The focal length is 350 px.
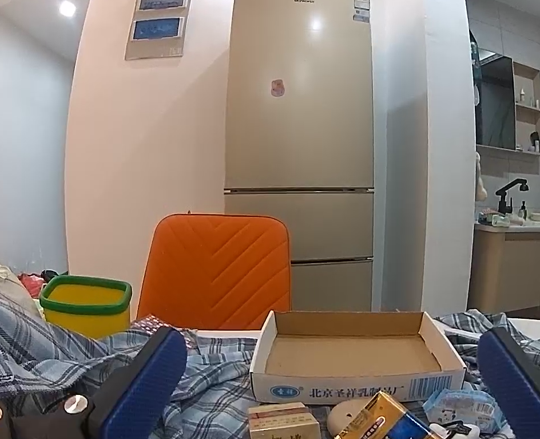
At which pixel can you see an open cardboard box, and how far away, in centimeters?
[358, 359], 43.9 centimeters

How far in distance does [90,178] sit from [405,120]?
1592 mm

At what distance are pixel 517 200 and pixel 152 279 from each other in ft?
6.479

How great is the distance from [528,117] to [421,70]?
3.468 feet

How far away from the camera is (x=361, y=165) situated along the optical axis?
119.8 cm

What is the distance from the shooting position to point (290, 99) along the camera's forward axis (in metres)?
1.167

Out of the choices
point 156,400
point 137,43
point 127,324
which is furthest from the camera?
point 137,43

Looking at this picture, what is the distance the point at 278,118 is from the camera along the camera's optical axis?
1170 mm

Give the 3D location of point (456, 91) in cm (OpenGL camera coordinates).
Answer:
(76.8, 55.3, -126.5)

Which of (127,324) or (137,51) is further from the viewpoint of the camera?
(137,51)

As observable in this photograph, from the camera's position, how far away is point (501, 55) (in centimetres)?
163.8

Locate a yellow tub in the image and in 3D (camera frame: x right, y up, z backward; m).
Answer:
[84,305], at (-0.253, -0.111, -0.415)

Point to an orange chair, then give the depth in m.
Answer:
(217, 276), 0.775 m

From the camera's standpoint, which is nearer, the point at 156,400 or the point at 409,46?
the point at 156,400

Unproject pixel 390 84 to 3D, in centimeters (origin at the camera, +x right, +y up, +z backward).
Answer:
(60.0, 70.1, -164.0)

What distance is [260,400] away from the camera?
355 millimetres

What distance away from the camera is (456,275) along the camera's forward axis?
1328mm

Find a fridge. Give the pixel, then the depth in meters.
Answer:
(301, 139), 1.179 meters

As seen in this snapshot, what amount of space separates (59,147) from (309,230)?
10.285ft

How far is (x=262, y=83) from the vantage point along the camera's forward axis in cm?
115.8

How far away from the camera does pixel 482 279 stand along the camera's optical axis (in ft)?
4.568
